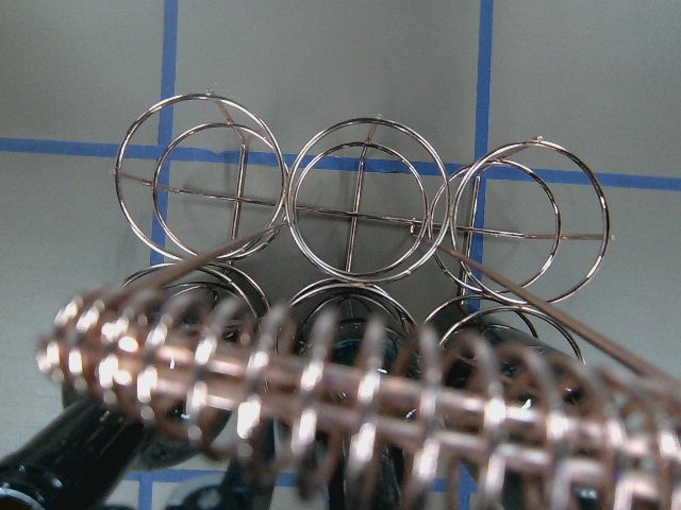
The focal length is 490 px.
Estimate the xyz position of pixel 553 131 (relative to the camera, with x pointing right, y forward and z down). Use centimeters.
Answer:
(15.7, 37.2, -9.2)

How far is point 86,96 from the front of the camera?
360 millimetres

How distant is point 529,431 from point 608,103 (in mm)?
353

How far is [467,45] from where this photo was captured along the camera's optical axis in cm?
36.9

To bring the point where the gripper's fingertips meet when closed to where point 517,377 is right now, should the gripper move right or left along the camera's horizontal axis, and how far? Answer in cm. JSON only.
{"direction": "right", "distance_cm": 3.6}

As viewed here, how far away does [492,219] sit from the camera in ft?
1.219

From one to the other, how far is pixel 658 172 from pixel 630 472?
347 mm

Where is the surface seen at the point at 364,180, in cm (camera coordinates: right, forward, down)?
(1.3, 36.8, -5.4)

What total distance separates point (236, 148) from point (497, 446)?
31.8 centimetres

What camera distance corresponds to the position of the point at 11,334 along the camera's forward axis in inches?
14.17

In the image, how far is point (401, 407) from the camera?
0.083 m

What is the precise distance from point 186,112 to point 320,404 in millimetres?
331

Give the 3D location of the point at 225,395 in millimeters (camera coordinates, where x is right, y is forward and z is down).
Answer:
(-19, 76, 22)

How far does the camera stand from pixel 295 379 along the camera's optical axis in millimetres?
77

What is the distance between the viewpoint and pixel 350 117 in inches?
14.42

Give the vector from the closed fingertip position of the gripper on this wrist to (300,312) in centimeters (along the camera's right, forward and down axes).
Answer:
(-4.5, 20.4, -1.5)

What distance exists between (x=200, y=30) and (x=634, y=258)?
369mm

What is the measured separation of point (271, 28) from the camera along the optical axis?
364 millimetres

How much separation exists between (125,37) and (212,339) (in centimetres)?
36.0

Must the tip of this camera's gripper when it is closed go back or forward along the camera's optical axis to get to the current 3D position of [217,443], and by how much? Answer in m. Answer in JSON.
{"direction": "back", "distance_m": 0.026}

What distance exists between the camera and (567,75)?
0.372 metres

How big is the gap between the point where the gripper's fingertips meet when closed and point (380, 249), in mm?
219
